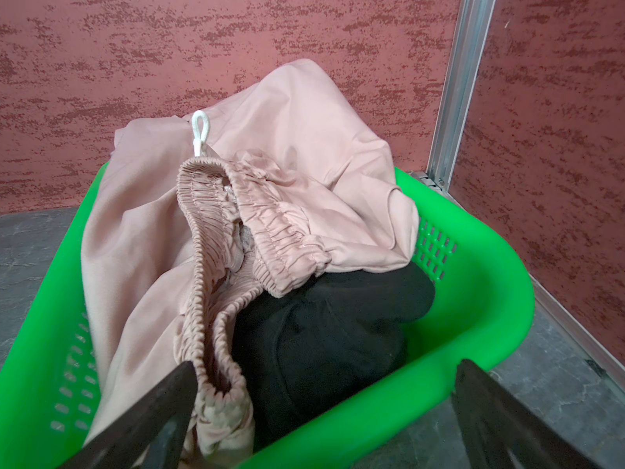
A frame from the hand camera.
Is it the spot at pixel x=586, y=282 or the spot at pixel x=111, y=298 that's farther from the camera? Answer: the spot at pixel x=586, y=282
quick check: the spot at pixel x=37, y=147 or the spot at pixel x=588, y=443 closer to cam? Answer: the spot at pixel x=588, y=443
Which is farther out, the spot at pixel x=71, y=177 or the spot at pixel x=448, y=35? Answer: the spot at pixel x=71, y=177
